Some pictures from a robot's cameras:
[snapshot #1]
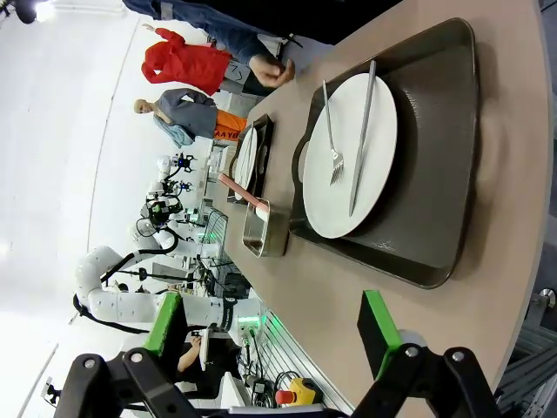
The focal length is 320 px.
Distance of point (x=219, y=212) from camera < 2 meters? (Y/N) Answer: N
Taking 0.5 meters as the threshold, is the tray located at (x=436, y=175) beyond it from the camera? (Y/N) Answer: N
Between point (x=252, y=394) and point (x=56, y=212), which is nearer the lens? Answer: It looks like point (x=252, y=394) is nearer.
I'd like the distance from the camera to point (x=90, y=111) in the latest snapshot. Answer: 3.70 meters or so.
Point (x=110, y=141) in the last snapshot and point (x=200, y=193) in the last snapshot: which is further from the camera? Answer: Point (x=200, y=193) in the last snapshot is deeper.
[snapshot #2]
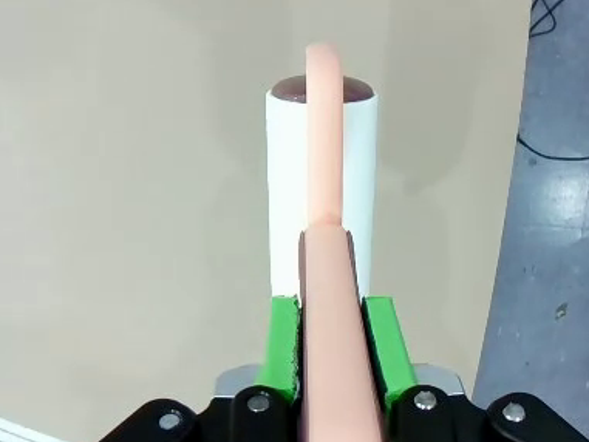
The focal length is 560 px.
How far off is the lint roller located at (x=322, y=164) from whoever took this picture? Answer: It's about 0.19 meters away.
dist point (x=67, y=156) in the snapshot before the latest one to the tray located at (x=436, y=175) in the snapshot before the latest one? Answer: About 4.64 meters.
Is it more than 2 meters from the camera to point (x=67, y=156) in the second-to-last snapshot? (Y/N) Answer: Y
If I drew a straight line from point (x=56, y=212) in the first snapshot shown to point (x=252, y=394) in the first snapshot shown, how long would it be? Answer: Around 4.11 meters.
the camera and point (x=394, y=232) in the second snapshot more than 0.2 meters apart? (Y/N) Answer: Y
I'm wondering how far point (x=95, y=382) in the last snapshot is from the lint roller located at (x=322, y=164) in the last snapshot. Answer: Approximately 0.36 meters.
